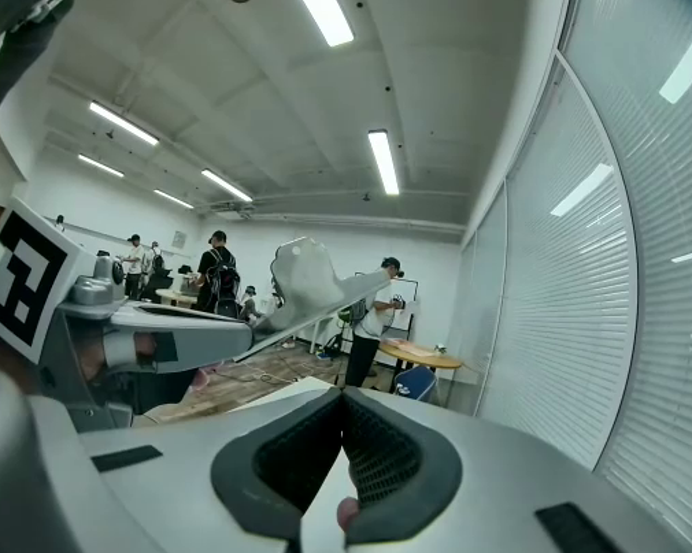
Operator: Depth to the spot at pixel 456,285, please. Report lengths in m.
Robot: 3.524 meters
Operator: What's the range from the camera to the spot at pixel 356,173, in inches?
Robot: 157.3 inches
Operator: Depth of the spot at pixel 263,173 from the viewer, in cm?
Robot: 435.5 centimeters
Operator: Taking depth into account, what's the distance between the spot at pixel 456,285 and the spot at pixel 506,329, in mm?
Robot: 2615 millimeters
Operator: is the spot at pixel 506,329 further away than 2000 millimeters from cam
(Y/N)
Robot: N
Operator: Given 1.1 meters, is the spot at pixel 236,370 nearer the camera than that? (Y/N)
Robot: N
